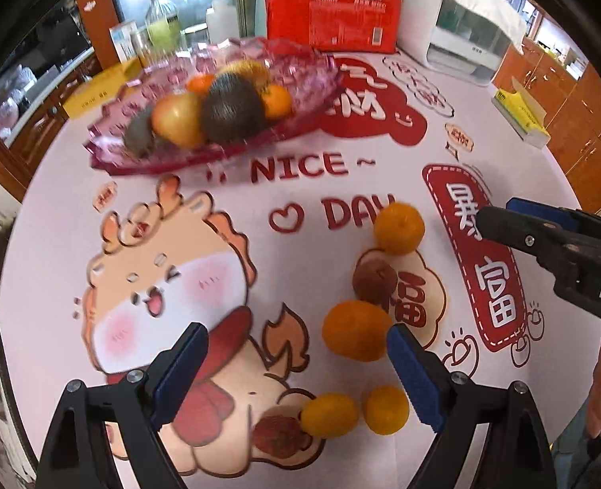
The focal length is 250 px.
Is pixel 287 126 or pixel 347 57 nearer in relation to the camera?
pixel 287 126

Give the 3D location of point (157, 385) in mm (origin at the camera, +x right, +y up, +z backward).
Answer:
(-48, -46, -62)

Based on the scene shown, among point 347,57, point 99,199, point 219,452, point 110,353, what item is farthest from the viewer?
point 347,57

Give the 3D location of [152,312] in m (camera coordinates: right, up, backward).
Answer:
(-0.118, -0.053, -0.163)

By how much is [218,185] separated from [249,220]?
0.05 m

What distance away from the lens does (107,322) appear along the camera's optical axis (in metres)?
0.16

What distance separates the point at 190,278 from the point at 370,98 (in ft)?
1.05

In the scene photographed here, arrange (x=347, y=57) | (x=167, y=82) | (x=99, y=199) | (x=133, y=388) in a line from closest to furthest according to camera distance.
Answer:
(x=133, y=388)
(x=99, y=199)
(x=167, y=82)
(x=347, y=57)

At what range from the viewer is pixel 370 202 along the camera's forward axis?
213 millimetres

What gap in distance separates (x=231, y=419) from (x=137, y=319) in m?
0.11

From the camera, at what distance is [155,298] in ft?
0.55

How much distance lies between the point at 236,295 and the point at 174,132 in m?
0.16

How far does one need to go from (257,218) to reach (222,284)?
62mm

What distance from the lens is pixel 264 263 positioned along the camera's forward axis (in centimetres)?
18.5

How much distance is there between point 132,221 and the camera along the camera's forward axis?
0.20 metres

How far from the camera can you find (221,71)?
207 mm

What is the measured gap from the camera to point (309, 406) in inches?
5.00

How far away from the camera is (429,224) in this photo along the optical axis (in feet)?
0.68

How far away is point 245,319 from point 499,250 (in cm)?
26.4

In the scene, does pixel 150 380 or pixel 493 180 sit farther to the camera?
pixel 493 180

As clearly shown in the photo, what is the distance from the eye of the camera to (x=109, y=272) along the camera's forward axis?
175 millimetres

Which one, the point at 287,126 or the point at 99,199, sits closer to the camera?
the point at 287,126

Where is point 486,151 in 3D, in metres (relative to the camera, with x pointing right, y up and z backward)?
(0.283, 0.146, -0.272)
